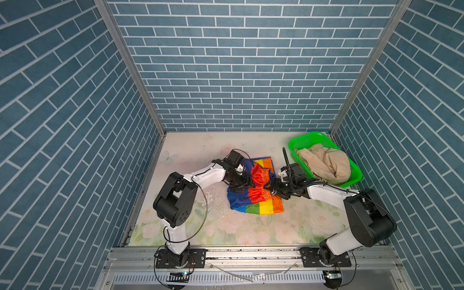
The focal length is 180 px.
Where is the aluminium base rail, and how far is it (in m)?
(392, 259), 0.769 m
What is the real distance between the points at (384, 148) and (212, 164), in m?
0.791
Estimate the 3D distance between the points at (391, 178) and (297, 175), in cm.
43.0
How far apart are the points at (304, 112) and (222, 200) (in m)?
0.754
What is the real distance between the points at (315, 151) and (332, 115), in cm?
31.3
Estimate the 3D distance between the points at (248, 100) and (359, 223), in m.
0.835
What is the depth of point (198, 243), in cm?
79.3
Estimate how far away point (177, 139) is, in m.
1.230
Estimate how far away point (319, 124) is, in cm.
124.6
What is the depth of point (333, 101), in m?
1.090
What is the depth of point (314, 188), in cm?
63.2
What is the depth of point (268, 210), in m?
0.880
